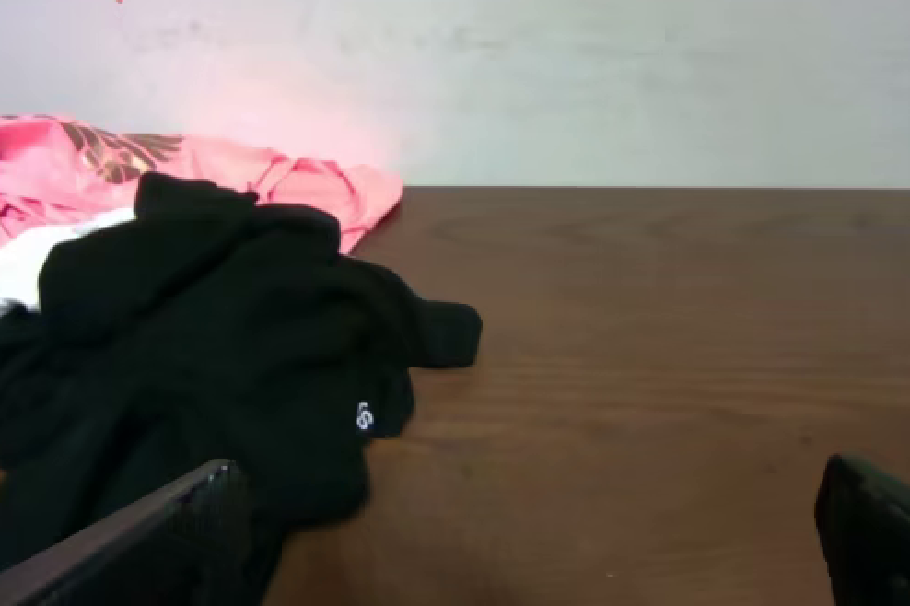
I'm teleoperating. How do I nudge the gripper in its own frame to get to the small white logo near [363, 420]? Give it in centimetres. Shift 7.9 centimetres to the left, 12.5 centimetres down and 16.5 centimetres forward.
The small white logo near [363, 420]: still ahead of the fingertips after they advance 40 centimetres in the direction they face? no
